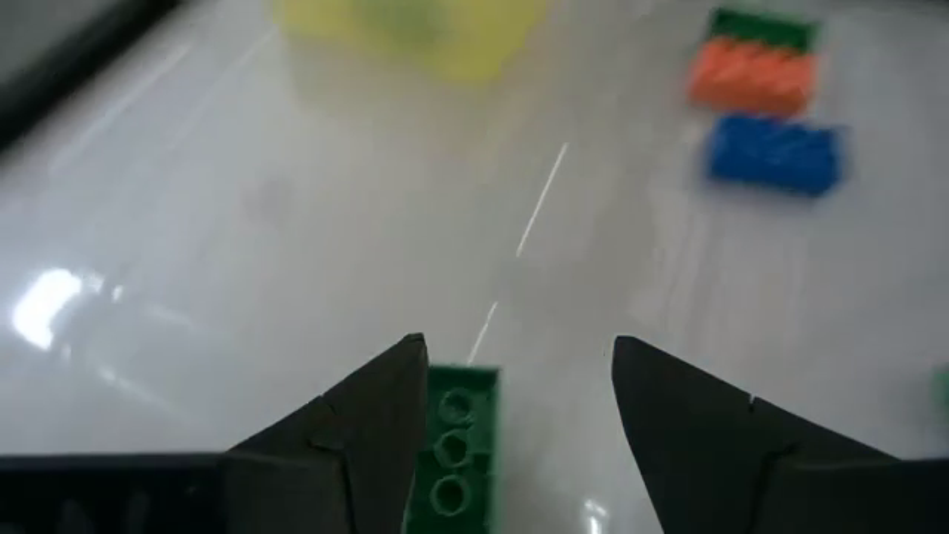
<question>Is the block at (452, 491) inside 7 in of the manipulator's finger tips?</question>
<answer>yes</answer>
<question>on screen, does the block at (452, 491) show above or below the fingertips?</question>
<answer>below</answer>
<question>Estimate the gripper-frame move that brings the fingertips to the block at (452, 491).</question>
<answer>left by 0.7 in, down by 2.8 in, forward by 1.2 in</answer>
